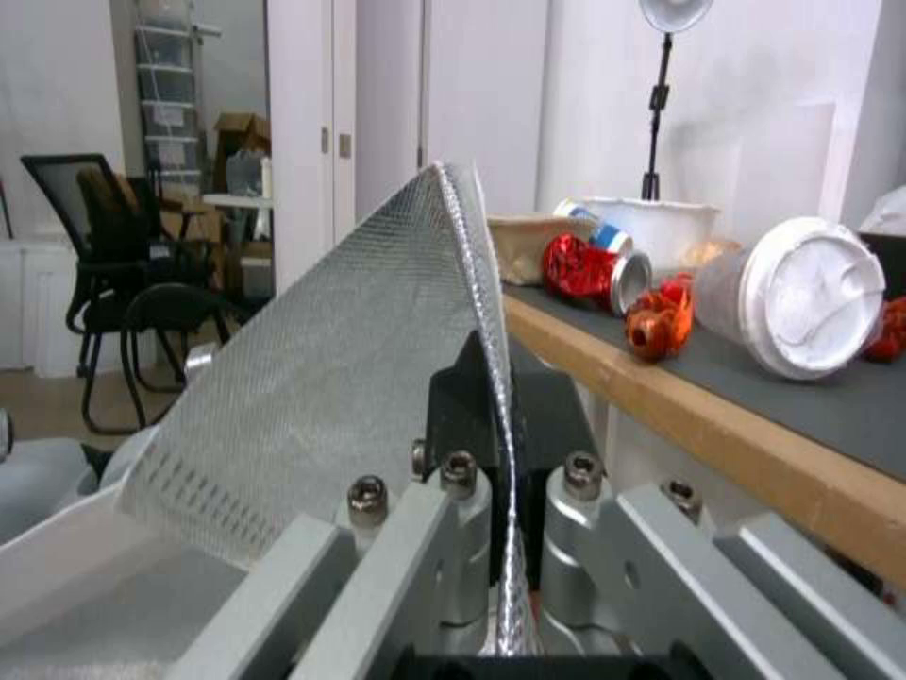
Before I pick it up, is the red foil wrapper seen at x=577, y=270 wider than 8.6 centimeters? no
What depth would a depth sensor at the camera report for the red foil wrapper seen at x=577, y=270 (cm)? 52.1
